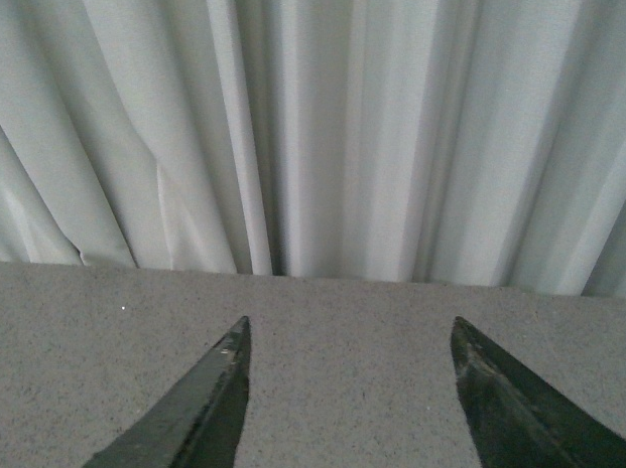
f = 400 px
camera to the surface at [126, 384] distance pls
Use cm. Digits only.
42.7
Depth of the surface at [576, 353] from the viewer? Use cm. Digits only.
46.7
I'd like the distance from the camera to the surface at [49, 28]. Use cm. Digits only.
44.8
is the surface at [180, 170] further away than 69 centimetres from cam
No
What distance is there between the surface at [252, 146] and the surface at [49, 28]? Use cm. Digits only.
25.9
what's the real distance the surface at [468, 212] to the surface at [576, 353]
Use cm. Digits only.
21.3
